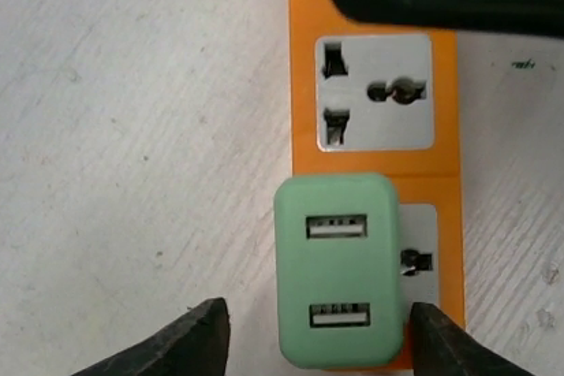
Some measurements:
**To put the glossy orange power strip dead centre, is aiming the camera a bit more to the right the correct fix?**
yes

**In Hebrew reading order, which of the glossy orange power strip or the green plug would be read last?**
the green plug

